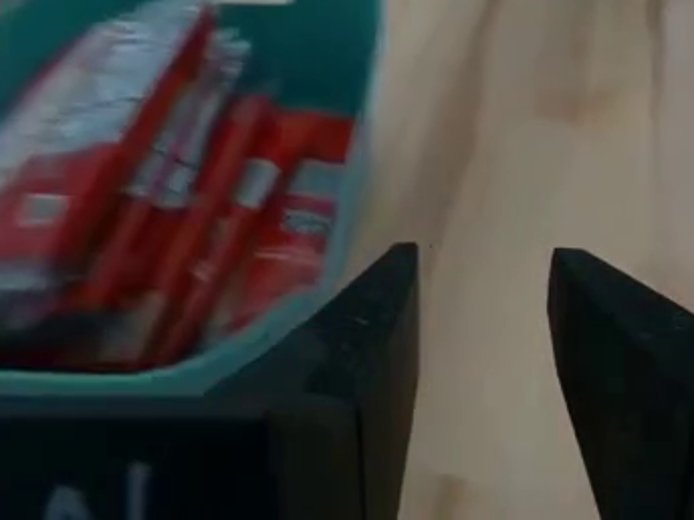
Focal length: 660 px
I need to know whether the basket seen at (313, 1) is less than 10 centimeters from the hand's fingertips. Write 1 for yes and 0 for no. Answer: 0
